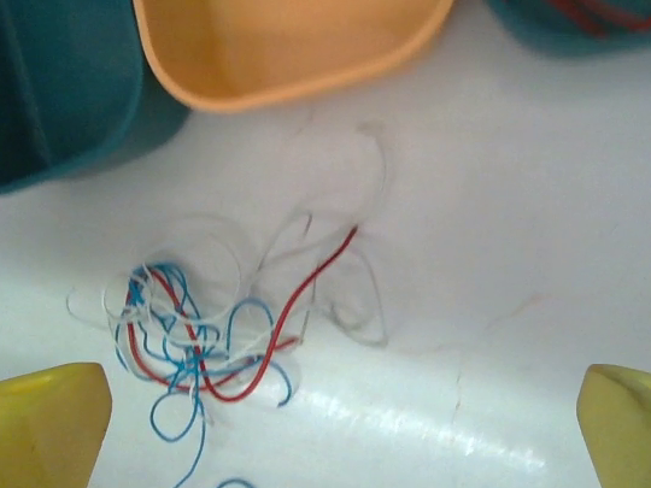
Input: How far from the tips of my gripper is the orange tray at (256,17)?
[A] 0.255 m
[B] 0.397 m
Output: A
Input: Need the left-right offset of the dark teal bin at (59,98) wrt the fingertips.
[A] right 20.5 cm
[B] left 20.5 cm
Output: B
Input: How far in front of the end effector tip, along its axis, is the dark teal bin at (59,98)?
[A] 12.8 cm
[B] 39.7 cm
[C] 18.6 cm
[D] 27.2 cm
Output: D
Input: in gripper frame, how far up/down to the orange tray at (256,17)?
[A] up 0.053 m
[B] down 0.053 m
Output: A
